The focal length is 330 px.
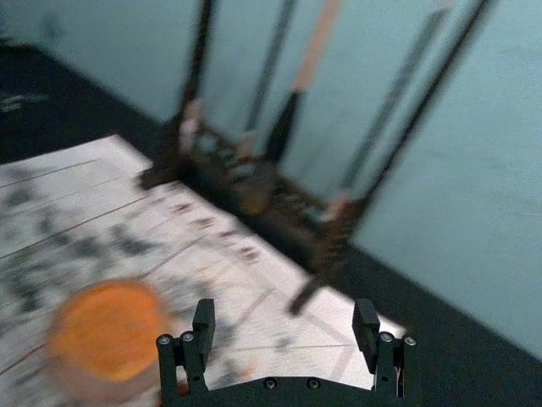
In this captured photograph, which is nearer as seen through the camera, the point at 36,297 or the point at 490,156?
the point at 36,297

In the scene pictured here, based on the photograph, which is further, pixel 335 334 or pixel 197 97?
pixel 197 97

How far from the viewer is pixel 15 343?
249mm

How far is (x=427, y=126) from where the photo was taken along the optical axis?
0.382m

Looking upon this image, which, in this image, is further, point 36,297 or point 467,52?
point 467,52

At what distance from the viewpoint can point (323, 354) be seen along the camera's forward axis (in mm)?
319

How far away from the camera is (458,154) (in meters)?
0.375

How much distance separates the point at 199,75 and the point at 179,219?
0.170 metres

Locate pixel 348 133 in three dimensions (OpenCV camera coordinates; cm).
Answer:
(10.3, -9.1, 43.1)

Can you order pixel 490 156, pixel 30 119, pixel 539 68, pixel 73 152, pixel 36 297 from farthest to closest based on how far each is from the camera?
pixel 30 119 > pixel 73 152 > pixel 490 156 > pixel 539 68 > pixel 36 297

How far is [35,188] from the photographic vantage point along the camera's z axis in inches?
14.94

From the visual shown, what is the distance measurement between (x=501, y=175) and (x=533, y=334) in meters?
0.204

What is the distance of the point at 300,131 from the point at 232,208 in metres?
0.143

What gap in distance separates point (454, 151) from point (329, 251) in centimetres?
19.0

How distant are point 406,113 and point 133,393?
38.6cm

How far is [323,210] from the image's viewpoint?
1.101 feet

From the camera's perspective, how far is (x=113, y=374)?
23.5 centimetres

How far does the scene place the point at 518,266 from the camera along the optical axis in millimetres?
383

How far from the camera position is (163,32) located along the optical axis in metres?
0.527

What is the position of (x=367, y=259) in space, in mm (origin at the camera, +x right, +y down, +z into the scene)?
(133, 77, 453)

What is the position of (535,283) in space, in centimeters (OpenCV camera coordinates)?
(30.7, 9.2, 38.0)

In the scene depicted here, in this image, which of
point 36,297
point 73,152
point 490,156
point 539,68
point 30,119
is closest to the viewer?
point 36,297

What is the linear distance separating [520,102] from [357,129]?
6.58 inches
